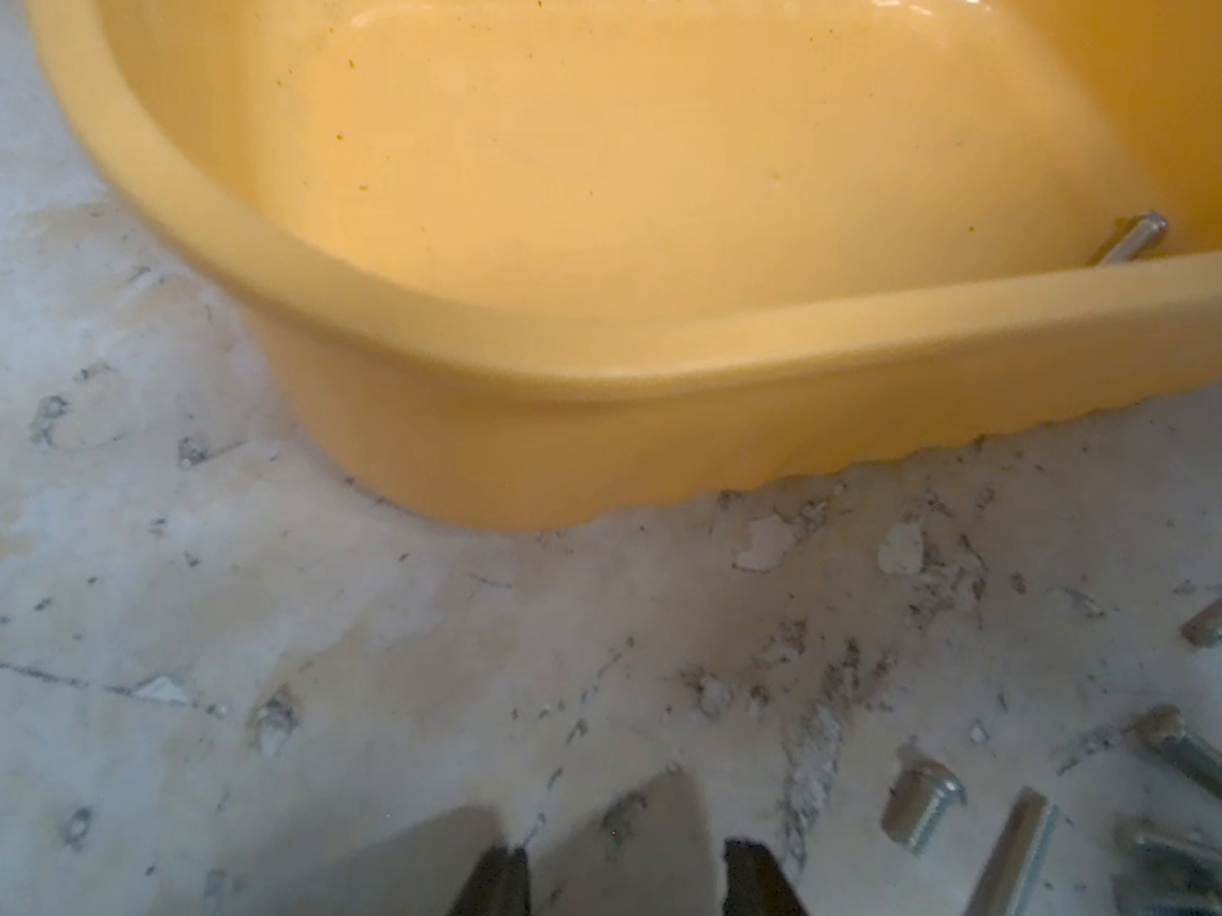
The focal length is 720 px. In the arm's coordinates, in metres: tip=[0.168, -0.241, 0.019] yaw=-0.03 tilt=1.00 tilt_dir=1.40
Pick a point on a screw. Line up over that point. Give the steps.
Screw: pixel (1211, 769)
Going straight down, the gripper lands at: (622, 877)
Offset right in the image ≈ 0.114 m
Offset up in the image ≈ 0.017 m
Image right, in the arm's axes = (cos(yaw), sin(yaw)) = (cos(-0.03), sin(-0.03)) = (1.000, -0.030)
Image up, in the arm's axes = (-sin(yaw), cos(yaw)) = (0.030, 1.000)
Move = offset right · image right + offset up · image up = 0.114 · (1.000, -0.030) + 0.017 · (0.030, 1.000) = (0.115, 0.014) m
Target = tip + move = (0.168, -0.241) + (0.115, 0.014) = (0.283, -0.227) m
Length of the move = √(0.115² + 0.014²) = 0.116 m
Lined up before moving (within 0.02 m)? 0.116 ≥ 0.02, so no
